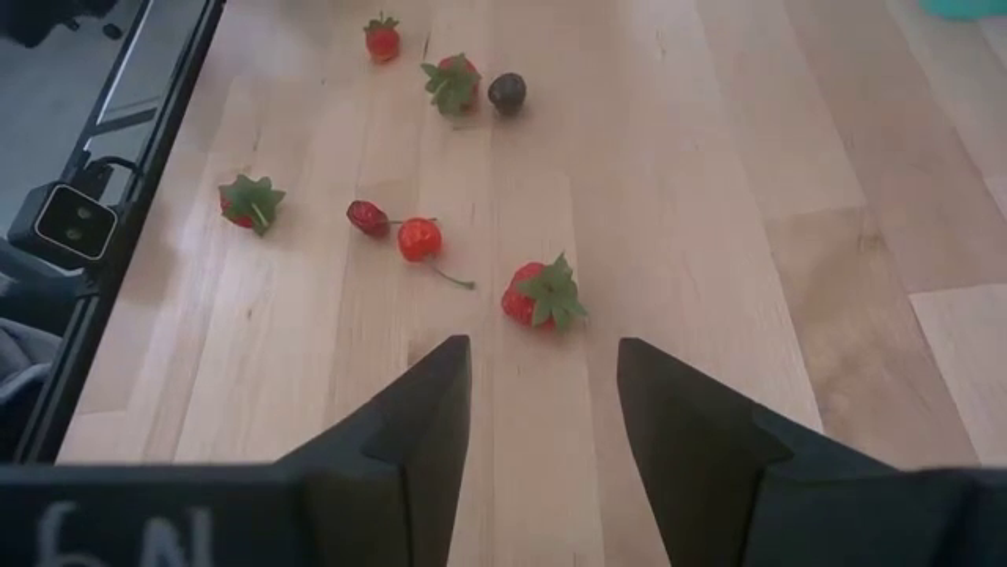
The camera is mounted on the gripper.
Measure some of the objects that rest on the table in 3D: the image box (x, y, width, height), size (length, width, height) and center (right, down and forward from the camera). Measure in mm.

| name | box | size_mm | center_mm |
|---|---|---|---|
| red strawberry | [500, 254, 87, 77] | [36, 33, 29] | [21, 8, 248] |
| red strawberry | [346, 200, 44, 38] | [16, 16, 21] | [-79, -37, 307] |
| dark purple berry | [488, 72, 39, 45] | [22, 17, 20] | [4, -116, 322] |

